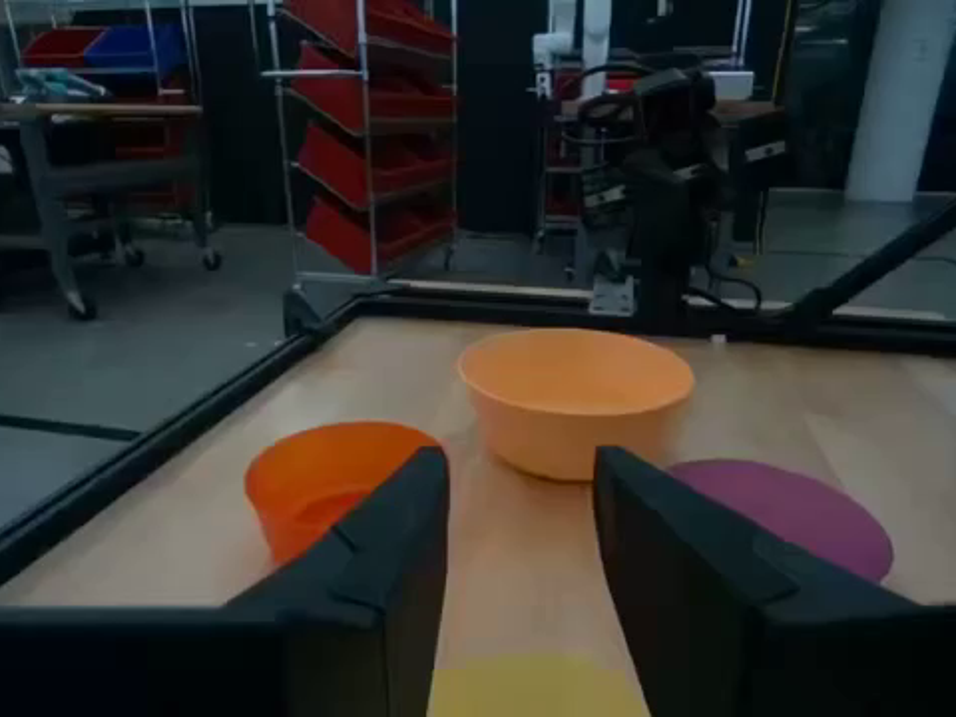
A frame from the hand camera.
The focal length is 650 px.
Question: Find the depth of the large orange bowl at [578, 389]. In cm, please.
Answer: 53.8 centimetres

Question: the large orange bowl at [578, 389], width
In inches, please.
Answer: 5.5 inches

